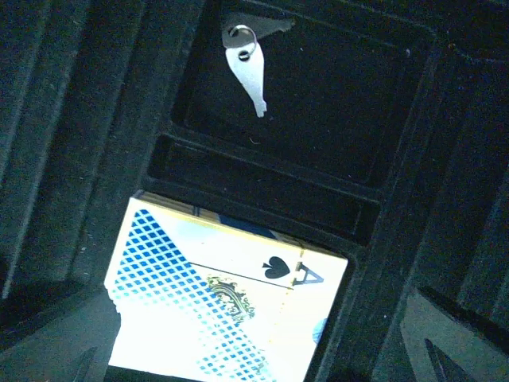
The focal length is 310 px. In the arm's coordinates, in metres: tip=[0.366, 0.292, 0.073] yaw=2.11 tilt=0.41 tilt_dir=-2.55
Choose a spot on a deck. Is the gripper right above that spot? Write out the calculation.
Deck: pixel (223, 302)
Spot straight below the gripper: (260, 271)
Error right in the picture ≈ -0.015 m
Error up in the picture ≈ -0.013 m
Picture right, in the arm's axes = (cos(yaw), sin(yaw)) = (cos(2.11), sin(2.11)) = (-0.513, 0.858)
Picture up, in the arm's axes = (-sin(yaw), cos(yaw)) = (-0.858, -0.513)
Move = error right × picture right + error up × picture up = -0.015 × (-0.513, 0.858) + (-0.013) × (-0.858, -0.513) = (0.019, -0.006) m
Target = tip + move = (0.366, 0.292) + (0.019, -0.006) = (0.385, 0.286) m
Distance to move = √(0.019² + (-0.006)²) = 0.01992 m
Lined up (within 0.02 m)? 0.01992 < 0.02, so yes
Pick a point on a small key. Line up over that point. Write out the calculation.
Small key: pixel (248, 70)
Spot straight below the gripper: (260, 271)
Error right in the picture ≈ -0.006 m
Error up in the picture ≈ 0.087 m
Picture right, in the arm's axes = (cos(yaw), sin(yaw)) = (cos(2.11), sin(2.11)) = (-0.513, 0.858)
Picture up, in the arm's axes = (-sin(yaw), cos(yaw)) = (-0.858, -0.513)
Move = error right × picture right + error up × picture up = -0.006 × (-0.513, 0.858) + 0.087 × (-0.858, -0.513) = (-0.072, -0.050) m
Target = tip + move = (0.366, 0.292) + (-0.072, -0.050) = (0.294, 0.242) m
Distance to move = √((-0.072)² + (-0.050)²) = 0.088 m
Lined up before moving (within 0.02 m)? 0.088 ≥ 0.02, so no
